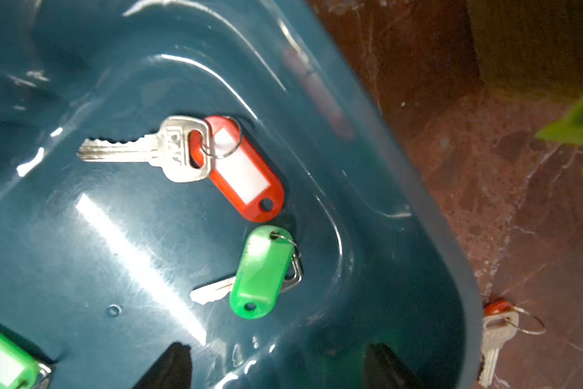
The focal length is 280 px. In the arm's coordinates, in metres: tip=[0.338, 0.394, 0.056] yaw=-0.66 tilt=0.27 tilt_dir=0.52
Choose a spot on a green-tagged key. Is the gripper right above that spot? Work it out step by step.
Green-tagged key: at (263, 271)
Going straight down, the gripper lands at: (270, 296)
Error right in the picture ~ -0.004 m
Error up in the picture ~ 0.011 m
Picture right, in the arm's axes = (cos(yaw), sin(yaw)) = (cos(-0.66), sin(-0.66)) = (0.790, -0.613)
Picture up, in the arm's axes = (-sin(yaw), cos(yaw)) = (0.613, 0.790)
Move = error right * picture right + error up * picture up = -0.004 * (0.790, -0.613) + 0.011 * (0.613, 0.790) = (0.004, 0.011) m
Goal = tip + move = (0.338, 0.394) + (0.004, 0.011) = (0.342, 0.405) m
Length of the move = sqrt(0.004**2 + 0.011**2) = 0.012 m
Lined up (within 0.02 m)? 0.012 < 0.02, so yes
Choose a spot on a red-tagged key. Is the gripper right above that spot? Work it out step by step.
Red-tagged key: at (245, 166)
Going straight down, the gripper lands at: (270, 296)
Error right in the picture ~ -0.010 m
Error up in the picture ~ 0.054 m
Picture right, in the arm's axes = (cos(yaw), sin(yaw)) = (cos(-0.66), sin(-0.66)) = (0.790, -0.613)
Picture up, in the arm's axes = (-sin(yaw), cos(yaw)) = (0.613, 0.790)
Move = error right * picture right + error up * picture up = -0.010 * (0.790, -0.613) + 0.054 * (0.613, 0.790) = (0.025, 0.049) m
Goal = tip + move = (0.338, 0.394) + (0.025, 0.049) = (0.363, 0.443) m
Length of the move = sqrt(0.025**2 + 0.049**2) = 0.055 m
Lined up (within 0.02 m)? 0.055 >= 0.02, so no
